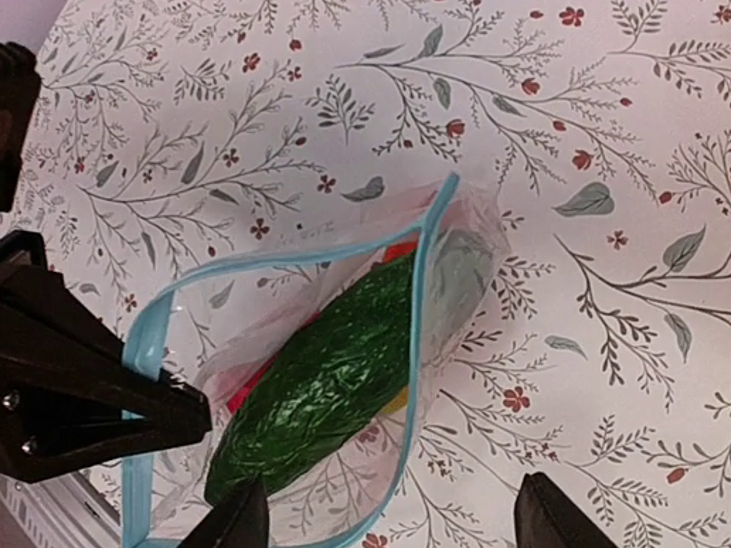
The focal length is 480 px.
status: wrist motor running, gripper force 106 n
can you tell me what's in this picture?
a black gripper is by an open clear bag with light blue edging, which holds a dark green cucumber-shaped item and a few other colorful things, on a cloth with a floral print.
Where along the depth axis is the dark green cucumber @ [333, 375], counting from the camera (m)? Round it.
0.17 m.
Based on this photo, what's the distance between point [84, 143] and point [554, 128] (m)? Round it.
0.42 m.
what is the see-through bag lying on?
a white floral-patterned cloth
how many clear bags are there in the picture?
there is one clear bag.
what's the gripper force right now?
106 n
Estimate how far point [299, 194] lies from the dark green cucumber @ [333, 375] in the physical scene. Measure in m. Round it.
0.17 m.
